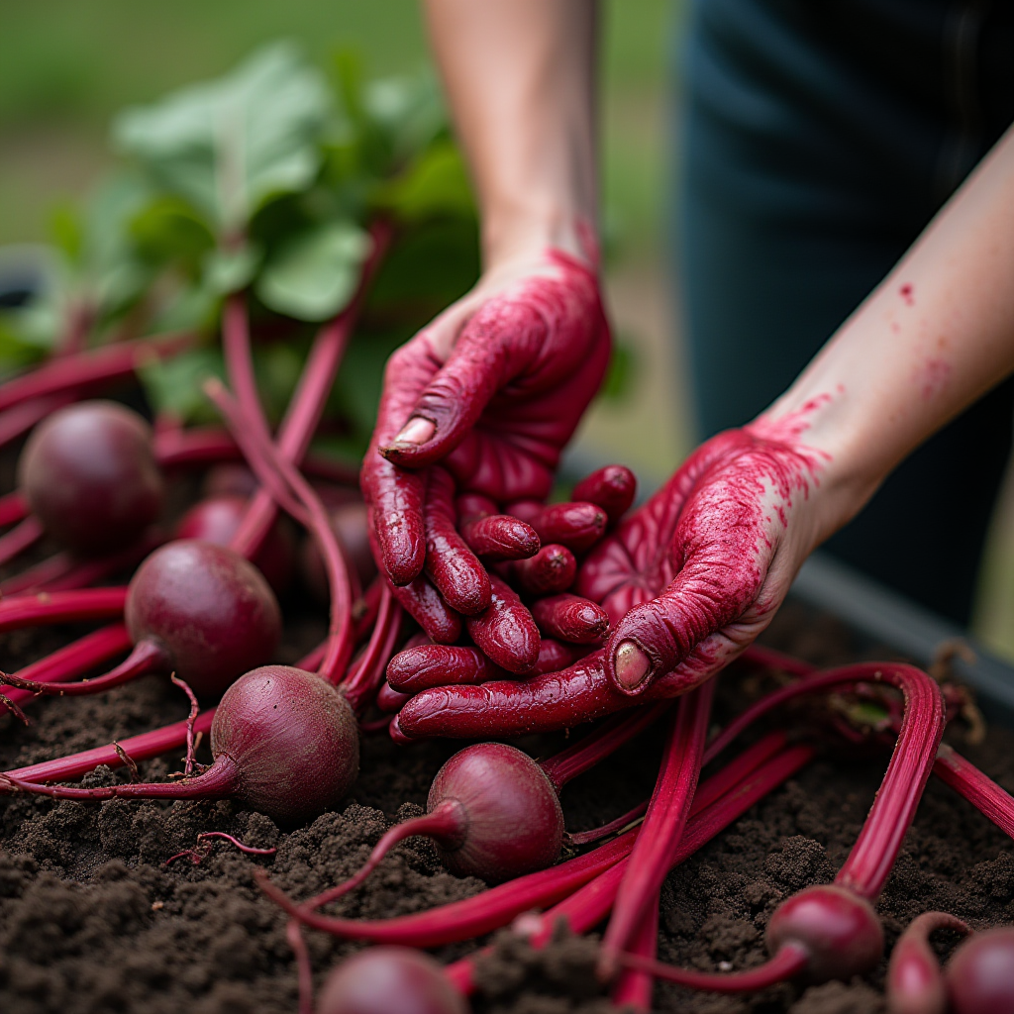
Q: Is the camera closer to the dark red beet at (91, 476) than to the baby beet at (203, 613)?
A: No.
Q: How far back from the lens is the spot at (215, 681)? Reply in plain English.
A: The camera is 49.2 cm from the spot at (215, 681).
Q: What distance separates the spot at (835, 63) from the camera? Reply in plain English.
A: Its depth is about 67.1 cm.
Q: Is it the spot at (760, 199) or the spot at (313, 710) that's farther from the camera? Reply in plain English.
A: The spot at (760, 199) lies farther out.
Q: Can you tell how far the beet stem at (311, 393) is from the camera? Reply in plain English.
A: I'd say 63.1 cm.
Q: The baby beet at (203, 613) is how far from the beet stem at (311, 393)? Reply in plain English.
A: Somewhere around 17.2 cm.
